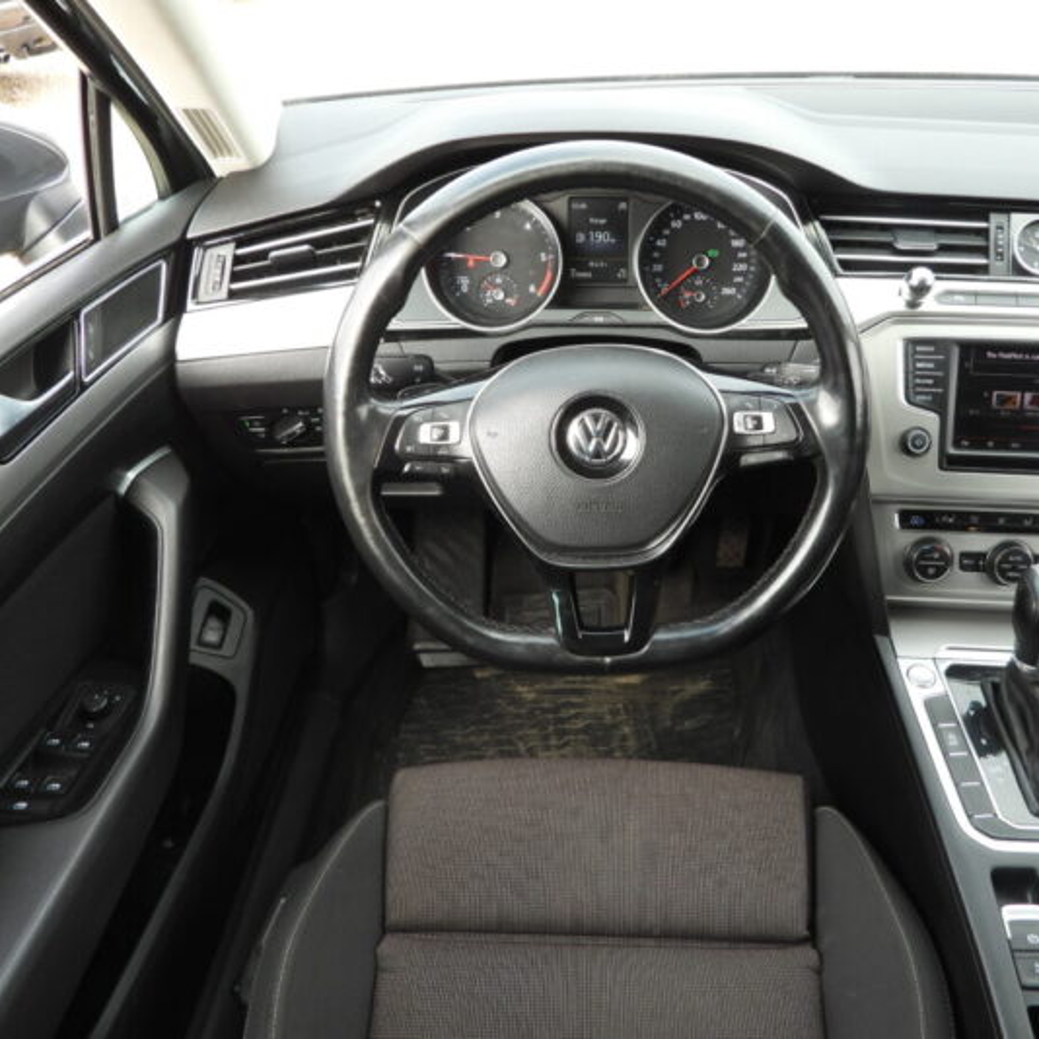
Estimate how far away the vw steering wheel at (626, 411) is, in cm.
68.2
